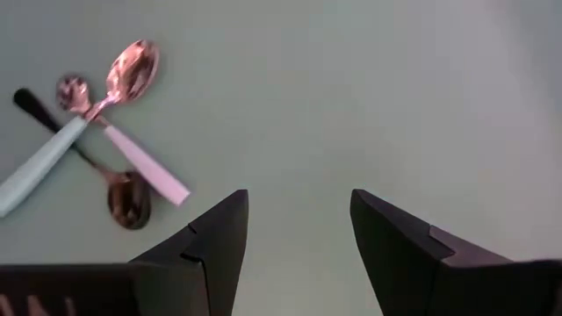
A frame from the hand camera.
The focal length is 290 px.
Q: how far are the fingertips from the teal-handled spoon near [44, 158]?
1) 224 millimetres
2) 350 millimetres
1
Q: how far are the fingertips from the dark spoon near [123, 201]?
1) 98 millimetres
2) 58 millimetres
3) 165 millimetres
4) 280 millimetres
3
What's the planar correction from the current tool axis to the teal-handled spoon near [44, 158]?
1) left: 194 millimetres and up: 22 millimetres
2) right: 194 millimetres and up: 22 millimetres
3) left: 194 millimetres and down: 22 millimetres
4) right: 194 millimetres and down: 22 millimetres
3
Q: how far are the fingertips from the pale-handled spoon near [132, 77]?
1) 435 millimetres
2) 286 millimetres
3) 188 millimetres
3
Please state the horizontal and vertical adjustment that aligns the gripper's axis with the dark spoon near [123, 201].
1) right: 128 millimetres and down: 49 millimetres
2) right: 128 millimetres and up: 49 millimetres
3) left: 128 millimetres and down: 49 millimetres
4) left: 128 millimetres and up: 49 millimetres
3
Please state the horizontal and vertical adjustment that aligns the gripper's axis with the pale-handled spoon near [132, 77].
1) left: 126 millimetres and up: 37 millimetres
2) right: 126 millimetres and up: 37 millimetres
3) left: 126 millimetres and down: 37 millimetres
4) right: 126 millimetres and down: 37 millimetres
1
